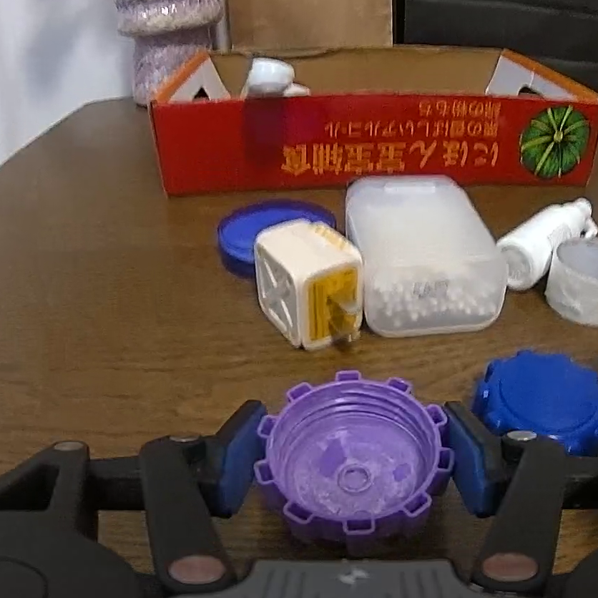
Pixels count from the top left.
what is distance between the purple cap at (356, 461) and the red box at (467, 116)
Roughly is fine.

About 284 millimetres apart.

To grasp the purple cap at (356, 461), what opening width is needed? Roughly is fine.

48 millimetres or so.

